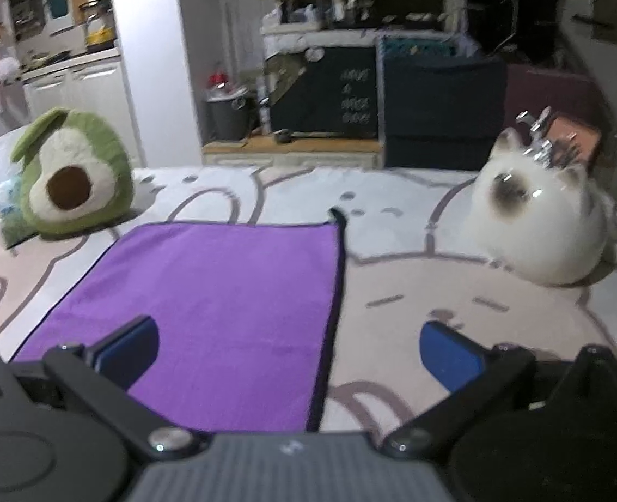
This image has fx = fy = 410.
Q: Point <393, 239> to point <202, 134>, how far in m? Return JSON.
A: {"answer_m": 2.006}
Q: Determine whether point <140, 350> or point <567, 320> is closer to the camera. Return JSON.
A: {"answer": "point <140, 350>"}
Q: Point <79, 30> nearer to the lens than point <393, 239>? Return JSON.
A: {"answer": false}
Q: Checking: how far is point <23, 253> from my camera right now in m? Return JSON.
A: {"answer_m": 0.472}
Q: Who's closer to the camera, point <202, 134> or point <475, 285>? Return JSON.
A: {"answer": "point <475, 285>"}
